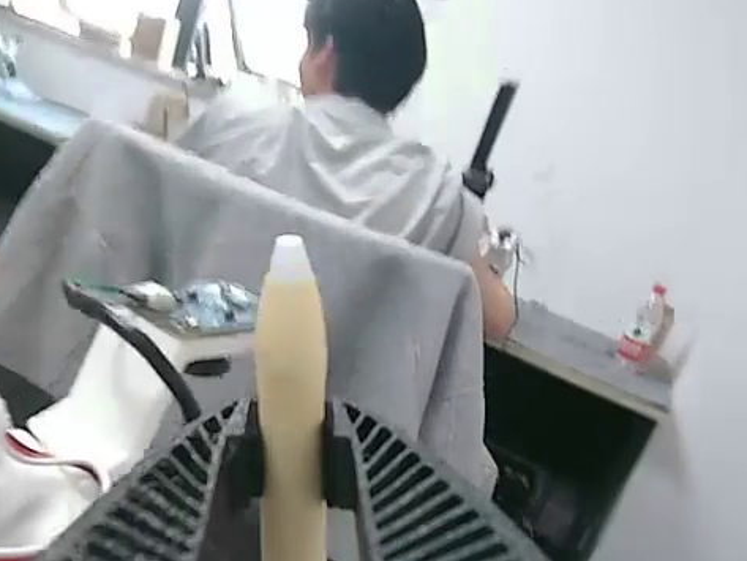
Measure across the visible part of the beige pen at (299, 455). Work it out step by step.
Actual span ≈ 1.0 cm
Endpoints: (264, 455), (321, 455)
Span in pixels = 321 − 264 = 57 px
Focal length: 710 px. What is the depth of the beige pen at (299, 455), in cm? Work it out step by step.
Distance = focal length × actual span / span in pixels = 710 × 1.0 / 57 = 12.5 cm
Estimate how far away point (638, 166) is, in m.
1.720
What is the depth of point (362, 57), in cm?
91.8
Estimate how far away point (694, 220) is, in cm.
167.3
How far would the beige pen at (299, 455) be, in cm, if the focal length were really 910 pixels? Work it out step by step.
Distance = focal length × actual span / span in pixels = 910 × 1.0 / 57 = 16.0 cm
